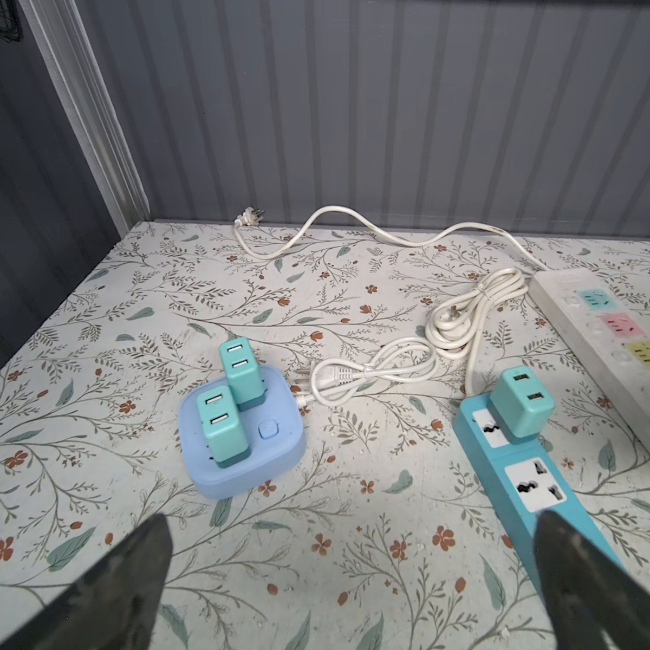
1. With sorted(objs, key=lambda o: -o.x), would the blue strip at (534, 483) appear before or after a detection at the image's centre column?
before
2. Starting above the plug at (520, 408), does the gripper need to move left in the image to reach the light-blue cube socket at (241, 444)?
yes
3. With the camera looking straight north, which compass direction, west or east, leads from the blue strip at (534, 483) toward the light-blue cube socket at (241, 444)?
west
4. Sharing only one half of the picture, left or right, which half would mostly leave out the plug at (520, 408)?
left
